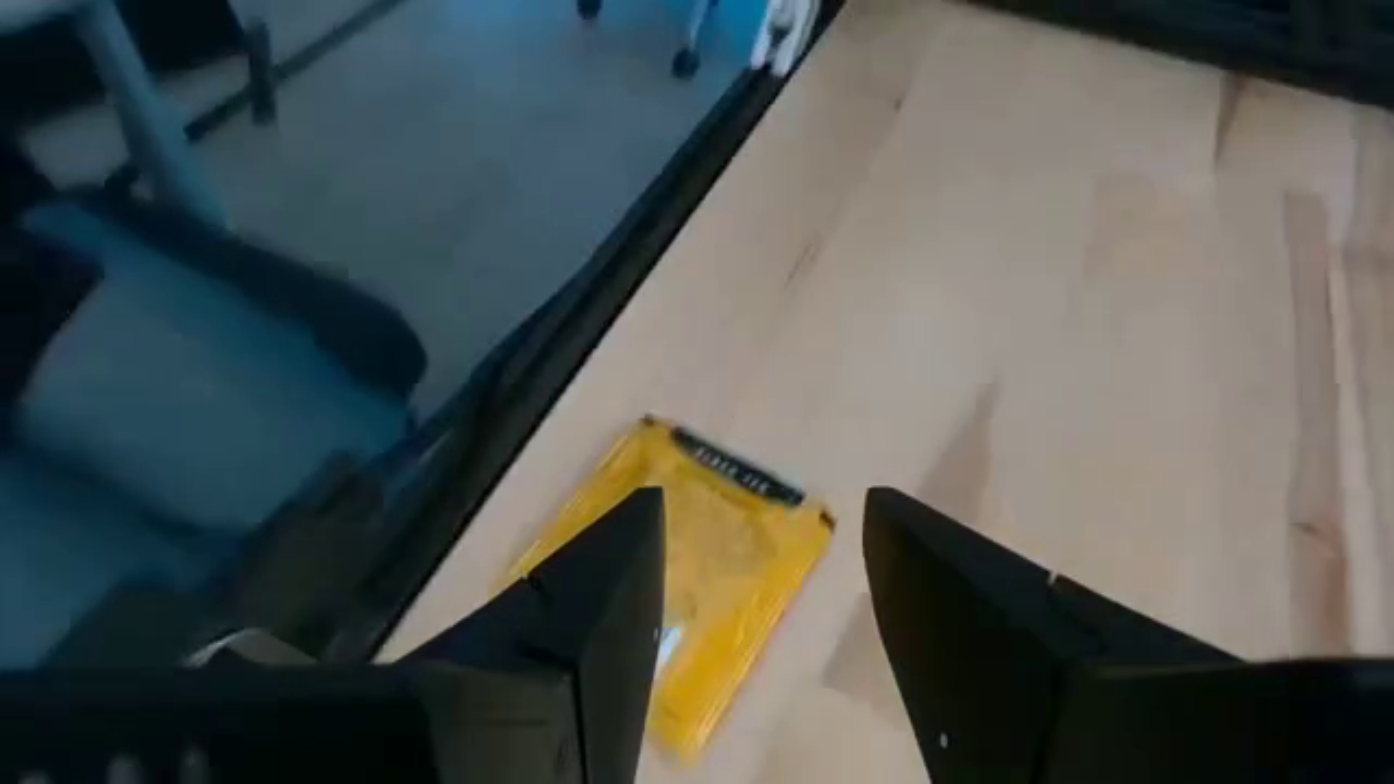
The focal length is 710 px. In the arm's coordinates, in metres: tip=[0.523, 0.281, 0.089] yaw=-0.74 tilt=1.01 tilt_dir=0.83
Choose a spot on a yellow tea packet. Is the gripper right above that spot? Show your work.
Yellow tea packet: at (695, 571)
Spot straight below the gripper: (753, 664)
Error right in the image ≈ -0.015 m
Error up in the image ≈ 0.022 m
Image right, in the arm's axes = (cos(yaw), sin(yaw)) = (cos(-0.74), sin(-0.74)) = (0.738, -0.674)
Image up, in the arm's axes = (-sin(yaw), cos(yaw)) = (0.674, 0.738)
Move = error right × image right + error up × image up = -0.015 × (0.738, -0.674) + 0.022 × (0.674, 0.738) = (0.004, 0.026) m
New position = tip + move = (0.523, 0.281) + (0.004, 0.026) = (0.527, 0.307) m
Length of the move = √(0.004² + 0.026²) = 0.026 m
Lined up (within 0.02 m)? 0.026 ≥ 0.02, so no
